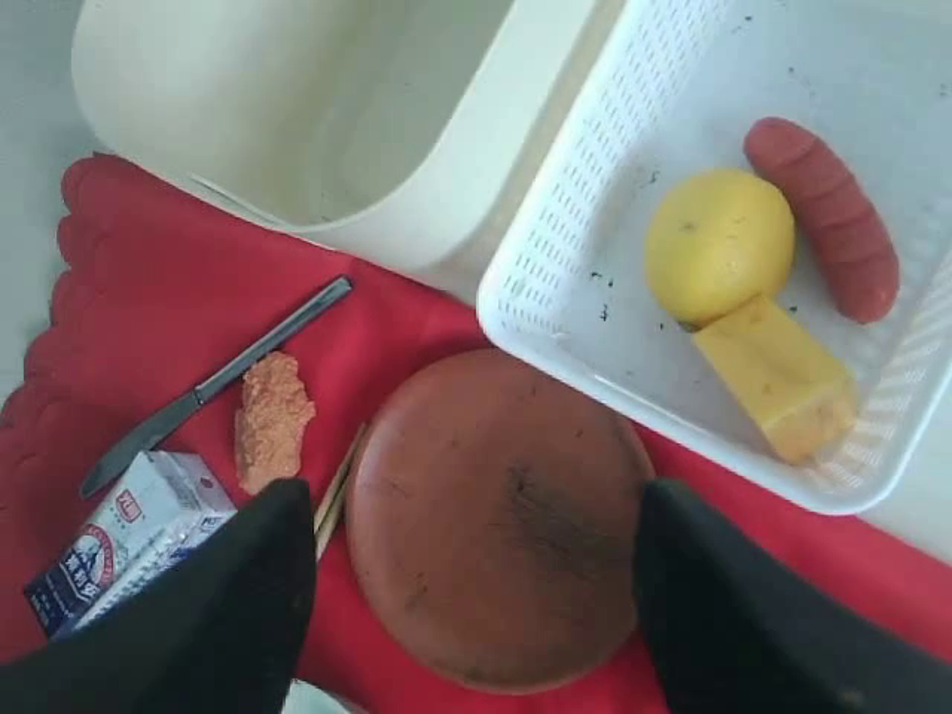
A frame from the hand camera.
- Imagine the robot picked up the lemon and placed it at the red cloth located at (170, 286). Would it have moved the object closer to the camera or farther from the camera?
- farther
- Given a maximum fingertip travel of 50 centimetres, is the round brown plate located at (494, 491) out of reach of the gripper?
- no
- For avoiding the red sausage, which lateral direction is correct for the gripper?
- left
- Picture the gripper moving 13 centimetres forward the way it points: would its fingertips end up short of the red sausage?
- yes
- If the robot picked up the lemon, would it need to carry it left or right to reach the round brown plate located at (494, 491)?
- left
